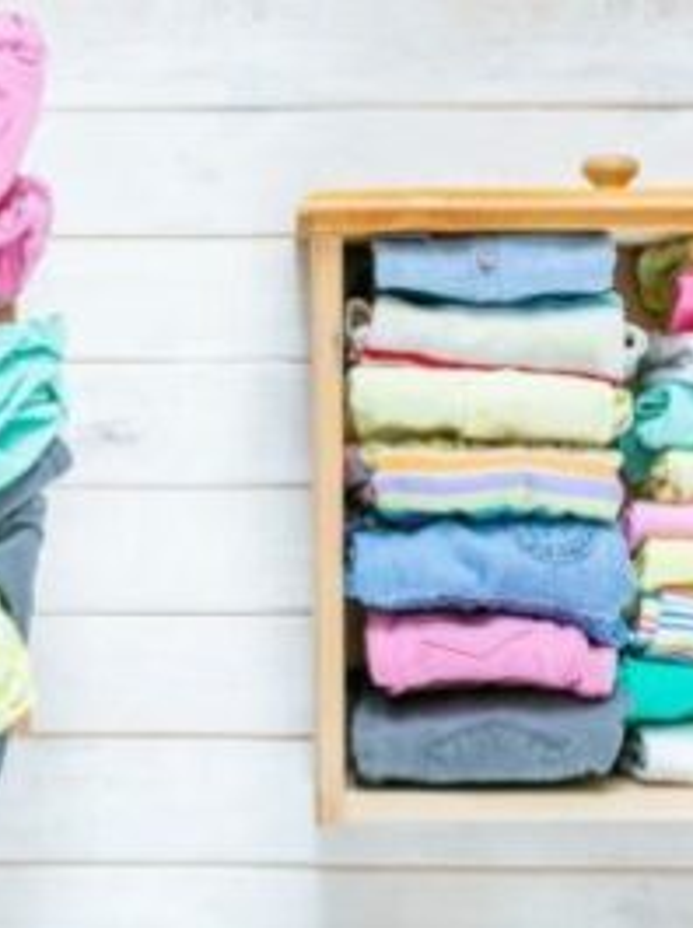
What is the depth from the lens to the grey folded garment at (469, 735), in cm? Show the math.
Edges: (347, 735), (624, 740)
True span parallel to the image plane: about 18.1 cm
Span in the image = sqrt((624 - 347)^2 + (740 - 735)^2) = 277 px
Focal length: about 1830 px
Depth = focal length * true span / span in the image = 1830 * 18.1 / 277 = 119.6 cm
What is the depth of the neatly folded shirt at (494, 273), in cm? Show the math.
Edges: (372, 269), (615, 269)
True span parallel to the image plane: about 15.7 cm
Span in the image = 615 - 372 = 243 px
Depth = focal length * true span / span in the image = 1830 * 15.7 / 243 = 118.2 cm
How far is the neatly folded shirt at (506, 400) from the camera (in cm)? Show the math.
Edges: (347, 400), (631, 409)
True span parallel to the image plane: about 18.3 cm
Span in the image = sqrt((631 - 347)^2 + (409 - 400)^2) = 284 px
Depth = focal length * true span / span in the image = 1830 * 18.3 / 284 = 117.9 cm
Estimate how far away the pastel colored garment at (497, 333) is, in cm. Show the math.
Edges: (369, 313), (647, 340)
True span parallel to the image plane: about 18.1 cm
Span in the image = sqrt((647 - 369)^2 + (340 - 313)^2) = 279 px
Depth = focal length * true span / span in the image = 1830 * 18.1 / 279 = 118.7 cm
